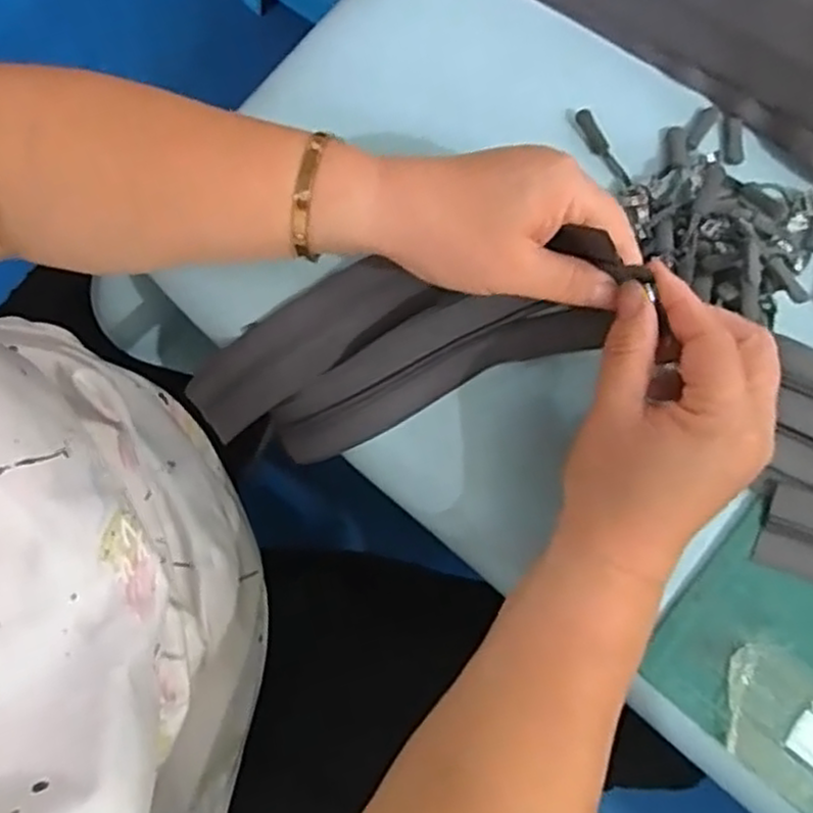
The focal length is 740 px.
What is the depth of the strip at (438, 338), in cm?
35.9
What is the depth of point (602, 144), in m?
0.385
